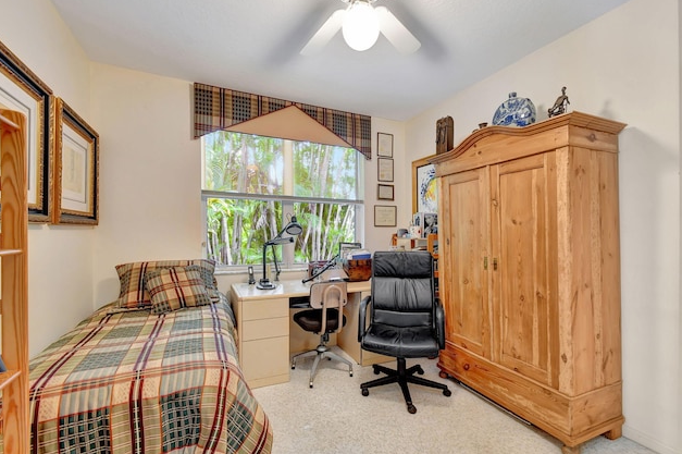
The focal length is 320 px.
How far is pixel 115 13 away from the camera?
193cm

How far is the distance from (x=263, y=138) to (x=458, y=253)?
2.17m

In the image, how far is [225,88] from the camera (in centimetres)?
293

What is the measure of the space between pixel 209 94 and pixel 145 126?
2.01 ft

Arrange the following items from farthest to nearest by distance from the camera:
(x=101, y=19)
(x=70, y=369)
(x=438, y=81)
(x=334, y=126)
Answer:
1. (x=334, y=126)
2. (x=438, y=81)
3. (x=101, y=19)
4. (x=70, y=369)

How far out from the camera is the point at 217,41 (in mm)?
2208

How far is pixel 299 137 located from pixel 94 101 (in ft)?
5.61

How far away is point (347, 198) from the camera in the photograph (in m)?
3.65

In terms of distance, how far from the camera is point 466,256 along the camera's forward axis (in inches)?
94.3

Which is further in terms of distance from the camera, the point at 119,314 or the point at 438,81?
the point at 438,81

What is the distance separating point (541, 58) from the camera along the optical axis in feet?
7.60

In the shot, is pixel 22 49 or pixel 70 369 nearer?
pixel 70 369

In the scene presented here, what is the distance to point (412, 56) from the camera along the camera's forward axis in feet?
7.87

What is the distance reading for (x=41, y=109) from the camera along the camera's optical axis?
172 centimetres

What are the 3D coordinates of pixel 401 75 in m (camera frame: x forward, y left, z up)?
(2.69, -0.52, 1.28)

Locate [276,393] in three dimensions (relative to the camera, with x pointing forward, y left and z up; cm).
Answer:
(238, 48, -125)

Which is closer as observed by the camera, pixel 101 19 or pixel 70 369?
pixel 70 369

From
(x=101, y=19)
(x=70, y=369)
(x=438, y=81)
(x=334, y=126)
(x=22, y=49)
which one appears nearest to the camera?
(x=70, y=369)

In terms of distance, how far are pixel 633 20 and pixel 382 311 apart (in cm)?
246

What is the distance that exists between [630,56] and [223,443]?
2903 millimetres

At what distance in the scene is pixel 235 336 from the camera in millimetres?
2281

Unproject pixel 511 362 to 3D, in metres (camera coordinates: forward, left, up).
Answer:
(2.05, -1.11, -0.88)

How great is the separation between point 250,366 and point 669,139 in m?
3.00
